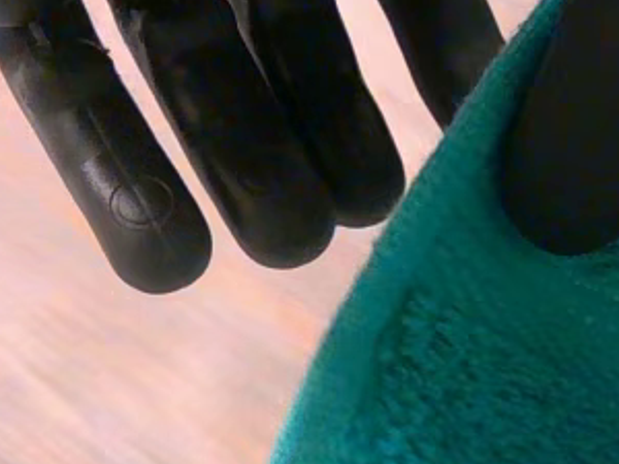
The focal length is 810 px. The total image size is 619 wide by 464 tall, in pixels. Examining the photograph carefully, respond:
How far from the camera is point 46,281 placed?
621 millimetres

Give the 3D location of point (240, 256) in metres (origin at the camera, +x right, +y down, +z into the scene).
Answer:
(-0.049, 0.019, 0.596)

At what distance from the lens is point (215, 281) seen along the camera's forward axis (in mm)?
597

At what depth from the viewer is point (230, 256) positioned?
59.7 centimetres

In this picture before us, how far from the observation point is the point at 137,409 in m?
0.599

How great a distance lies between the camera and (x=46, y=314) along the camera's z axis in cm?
61.9

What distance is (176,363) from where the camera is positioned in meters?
0.597

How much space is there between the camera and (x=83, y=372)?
609 mm

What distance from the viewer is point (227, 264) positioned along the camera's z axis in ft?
1.958

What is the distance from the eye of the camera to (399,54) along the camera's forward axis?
0.592 m
